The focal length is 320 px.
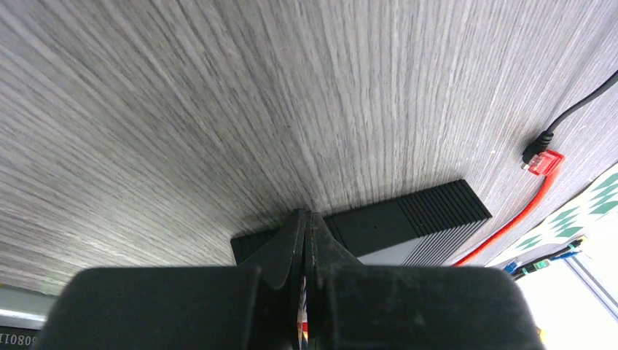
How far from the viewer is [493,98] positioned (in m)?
0.13

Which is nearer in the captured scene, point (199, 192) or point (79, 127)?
point (79, 127)

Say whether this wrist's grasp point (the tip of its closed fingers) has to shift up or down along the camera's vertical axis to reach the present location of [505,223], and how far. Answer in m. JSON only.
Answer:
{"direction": "down", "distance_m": 0.031}

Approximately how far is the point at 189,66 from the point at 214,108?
14mm

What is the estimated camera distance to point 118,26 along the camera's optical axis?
0.06 m

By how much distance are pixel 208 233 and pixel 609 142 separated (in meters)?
0.29

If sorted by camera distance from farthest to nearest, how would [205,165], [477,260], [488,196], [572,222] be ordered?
[572,222] → [477,260] → [488,196] → [205,165]

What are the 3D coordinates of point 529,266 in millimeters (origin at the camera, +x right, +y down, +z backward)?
(466, 192, -658)

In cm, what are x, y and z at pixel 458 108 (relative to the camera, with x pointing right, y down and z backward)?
(6.2, -2.8, -13.0)

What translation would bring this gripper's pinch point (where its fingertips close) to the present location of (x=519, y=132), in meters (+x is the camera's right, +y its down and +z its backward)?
(0.117, -0.042, -0.018)

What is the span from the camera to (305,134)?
10.9 centimetres

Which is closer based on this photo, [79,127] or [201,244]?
[79,127]

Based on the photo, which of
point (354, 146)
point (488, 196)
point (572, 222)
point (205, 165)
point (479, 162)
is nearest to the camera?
point (205, 165)

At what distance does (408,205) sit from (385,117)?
7.0 cm

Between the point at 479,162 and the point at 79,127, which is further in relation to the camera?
the point at 479,162

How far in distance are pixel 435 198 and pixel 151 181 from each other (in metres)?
0.14

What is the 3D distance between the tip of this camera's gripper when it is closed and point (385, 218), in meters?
0.05

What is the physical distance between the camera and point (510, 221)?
1.056 ft

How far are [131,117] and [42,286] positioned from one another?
92mm

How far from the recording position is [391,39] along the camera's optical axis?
0.297 feet

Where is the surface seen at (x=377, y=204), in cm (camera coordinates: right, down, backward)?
(3.7, 1.5, -16.9)

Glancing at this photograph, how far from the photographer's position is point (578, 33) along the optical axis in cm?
12.0

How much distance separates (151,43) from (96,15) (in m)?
0.01

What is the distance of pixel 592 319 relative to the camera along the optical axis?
2.683ft

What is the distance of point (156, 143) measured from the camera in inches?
3.50

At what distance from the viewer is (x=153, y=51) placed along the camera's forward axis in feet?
0.23

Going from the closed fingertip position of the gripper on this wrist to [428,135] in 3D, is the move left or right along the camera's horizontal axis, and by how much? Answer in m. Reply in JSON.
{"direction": "right", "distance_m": 0.055}
